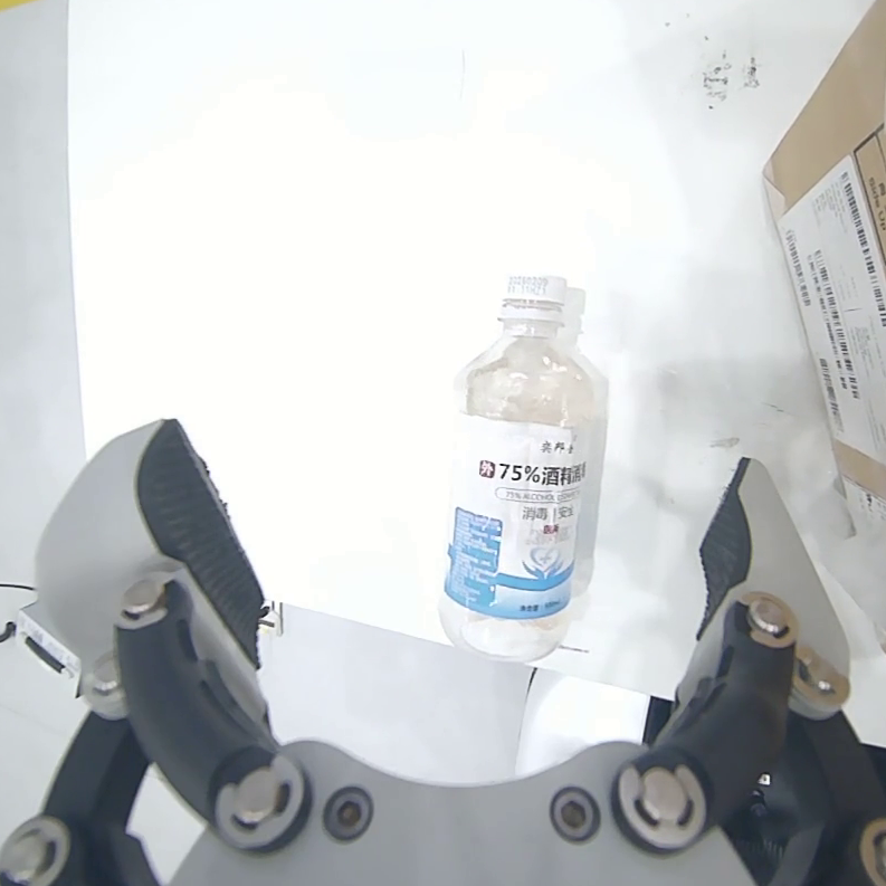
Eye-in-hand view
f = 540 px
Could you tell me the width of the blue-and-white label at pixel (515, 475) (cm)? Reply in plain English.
To fit around the blue-and-white label at pixel (515, 475), the fingers should spread 5.8 cm.
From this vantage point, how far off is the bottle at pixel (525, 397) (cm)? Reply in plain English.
In this image, the depth of the bottle at pixel (525, 397) is roughly 23.1 cm.
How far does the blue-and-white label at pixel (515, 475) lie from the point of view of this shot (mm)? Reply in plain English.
From the lens, the blue-and-white label at pixel (515, 475) is about 230 mm away.
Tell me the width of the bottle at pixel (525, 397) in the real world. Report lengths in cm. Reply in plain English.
Side to side, the width of the bottle at pixel (525, 397) is about 5.9 cm.
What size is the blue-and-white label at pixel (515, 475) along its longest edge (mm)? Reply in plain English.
The maximum extent of the blue-and-white label at pixel (515, 475) is roughly 88 mm.
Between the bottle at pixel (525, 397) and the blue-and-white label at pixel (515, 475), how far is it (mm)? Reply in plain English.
The blue-and-white label at pixel (515, 475) and the bottle at pixel (525, 397) sit about 34 mm from each other.
